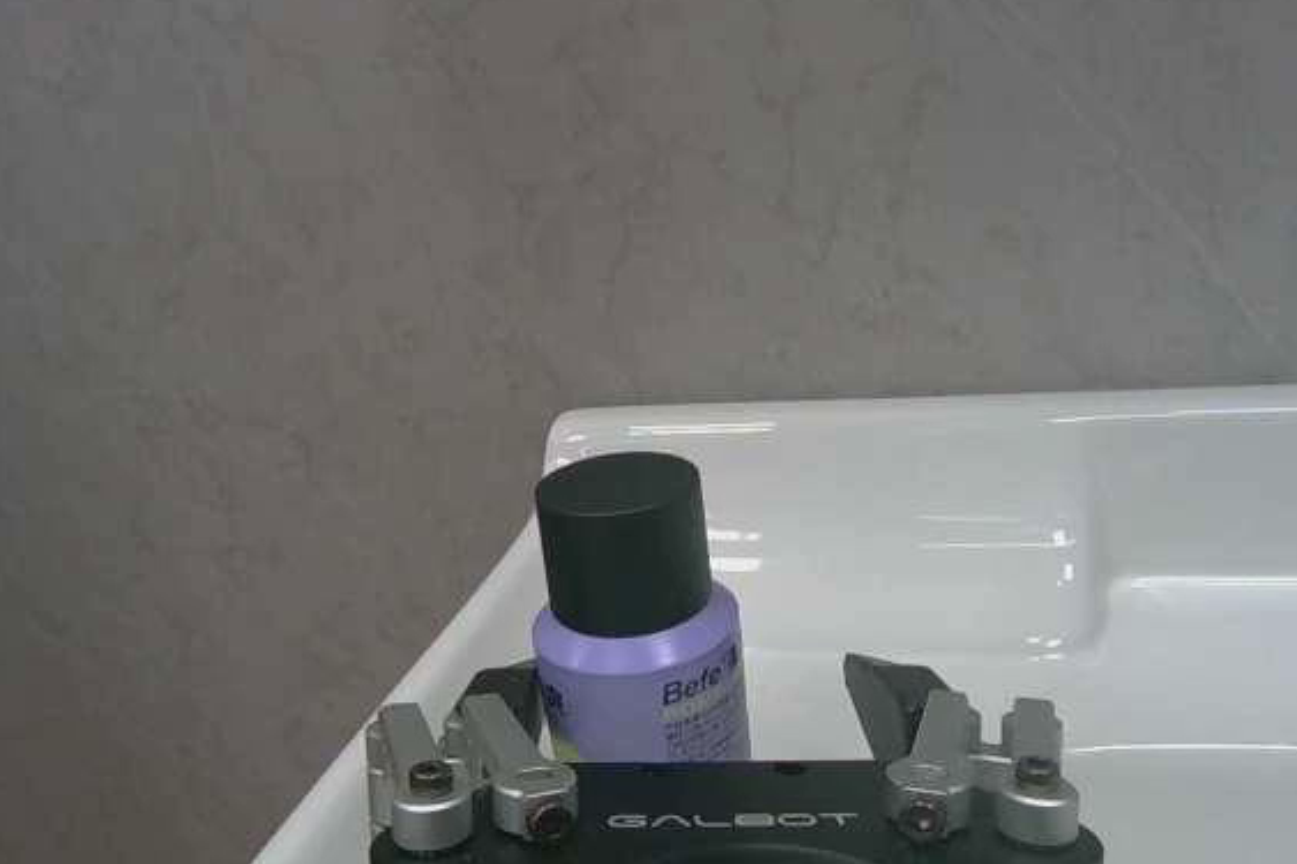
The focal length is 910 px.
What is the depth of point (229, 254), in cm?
42.2
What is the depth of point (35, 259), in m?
0.447
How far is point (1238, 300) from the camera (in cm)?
33.0
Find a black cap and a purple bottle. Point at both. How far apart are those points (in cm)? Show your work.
Black cap: pixel (623, 537), depth ≈ 16.9 cm
Purple bottle: pixel (639, 648), depth ≈ 17.4 cm
Offset across the image ≈ 2.2 cm
Depth offset = 17.4 − 16.9 = 0.5 cm
Total distance = √(offset across the image² + depth offset²) = √(2.2² + 0.5²) = 2.3 cm
